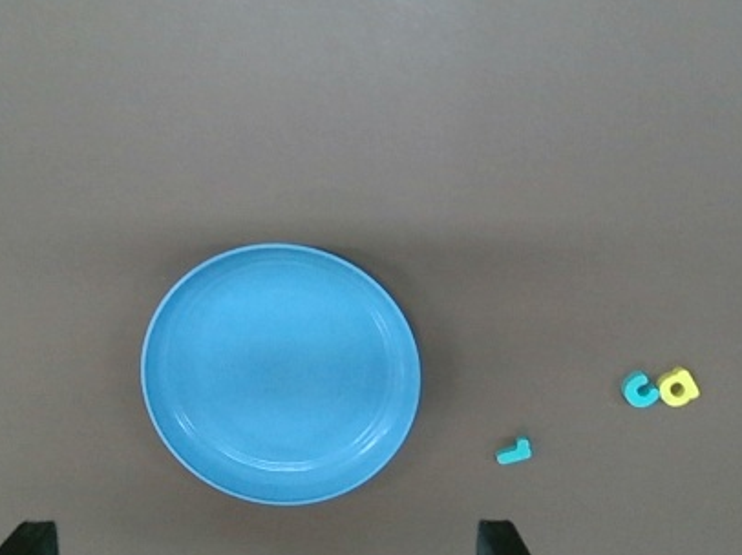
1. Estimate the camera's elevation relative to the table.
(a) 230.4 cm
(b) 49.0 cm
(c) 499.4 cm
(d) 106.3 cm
(b) 49.0 cm
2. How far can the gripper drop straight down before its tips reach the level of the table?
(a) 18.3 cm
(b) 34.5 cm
(b) 34.5 cm
